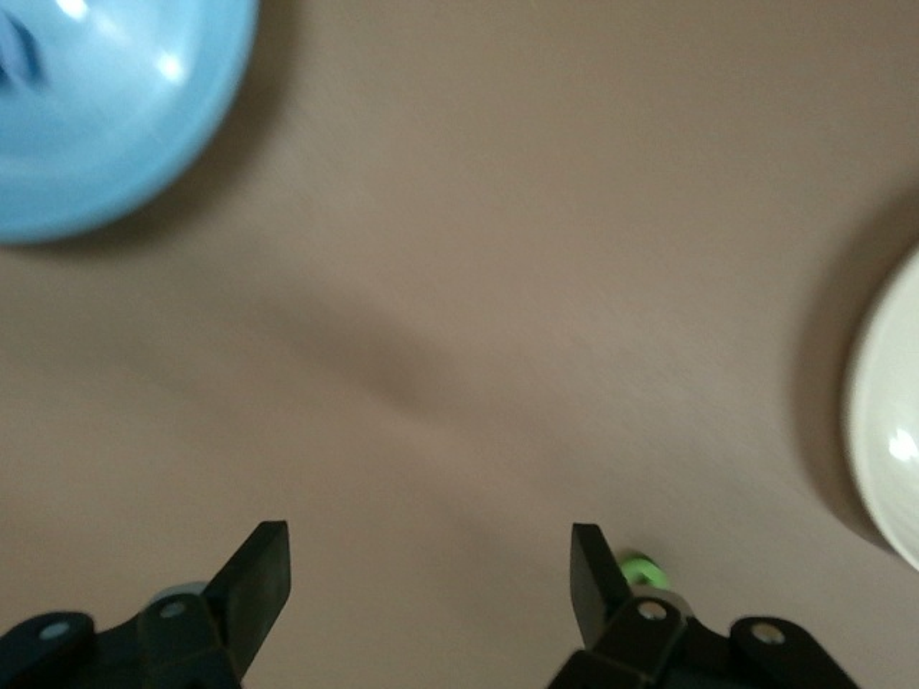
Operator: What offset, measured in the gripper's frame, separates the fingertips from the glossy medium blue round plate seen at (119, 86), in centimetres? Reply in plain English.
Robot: 12.5 cm left, 16.1 cm up and 6.7 cm forward in the gripper frame.
